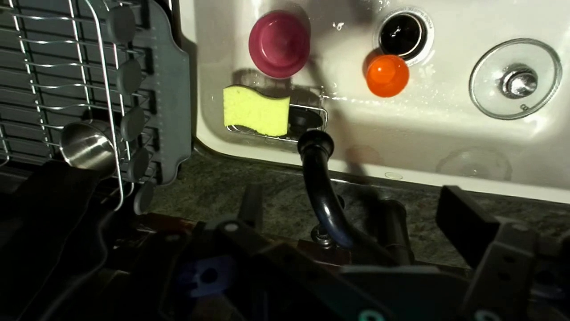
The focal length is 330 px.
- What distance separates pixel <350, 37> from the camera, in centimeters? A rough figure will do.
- around 65 centimetres
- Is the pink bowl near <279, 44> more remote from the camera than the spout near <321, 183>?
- yes
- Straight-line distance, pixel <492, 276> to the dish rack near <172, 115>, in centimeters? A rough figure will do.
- around 49 centimetres
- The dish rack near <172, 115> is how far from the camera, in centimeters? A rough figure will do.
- around 51 centimetres
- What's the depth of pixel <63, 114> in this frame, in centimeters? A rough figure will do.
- around 51 centimetres
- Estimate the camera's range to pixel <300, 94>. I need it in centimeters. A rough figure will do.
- around 71 centimetres
